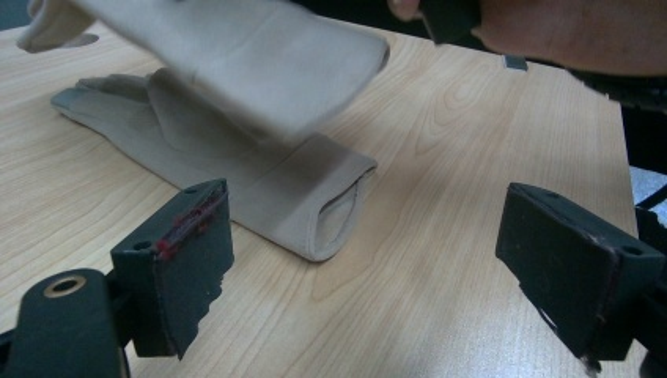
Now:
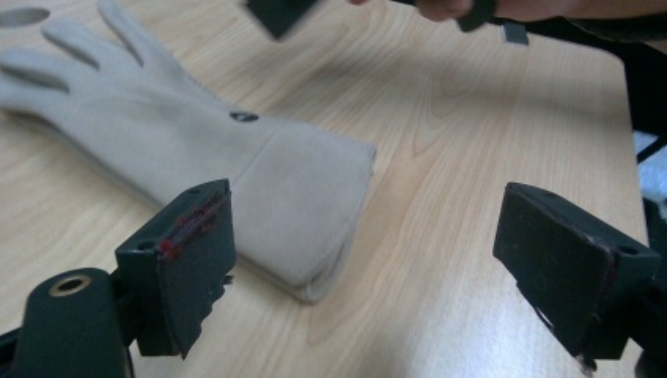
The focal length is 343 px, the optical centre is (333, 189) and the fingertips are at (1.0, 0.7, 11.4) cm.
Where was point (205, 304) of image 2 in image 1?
[226, 225]
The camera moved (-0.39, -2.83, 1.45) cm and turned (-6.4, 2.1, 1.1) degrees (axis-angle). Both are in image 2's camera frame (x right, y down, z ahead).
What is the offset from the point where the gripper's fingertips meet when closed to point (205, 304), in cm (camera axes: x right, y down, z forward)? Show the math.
Match in image 1: (226, 225)
Lens distortion: small
Corrected for the turn = (226, 225) rotated by (6.4, -2.1, -1.1) degrees = (213, 189)
Disparity in y = 189 - 304 = -115 px
Pixels from centre = 189 - 189 = 0 px
Depth = (focal length × move down - pixels from centre × move ahead) / disparity = (343 × (-2.83) - 0 × 1.45) / (-115) = (-970.69 - 0) / (-115) = -970.69 / (-115) = 8.4 cm
Right of the camera = (x - centre x) × depth / focal length = (205 - 333) × 8.4 / 343 = -3.1 cm
Down from the camera = (y - centre y) × depth / focal length = (304 - 189) × 8.4 / 343 = 2.8 cm
From the fingertips = (right, down, depth) - fingertips = (-3.1, 2.8, 8.4) - (1.0, 0.7, 11.4) = (-4.1, 2.1, -3.0) cm
Would the fingertips close on that exact spot? maybe
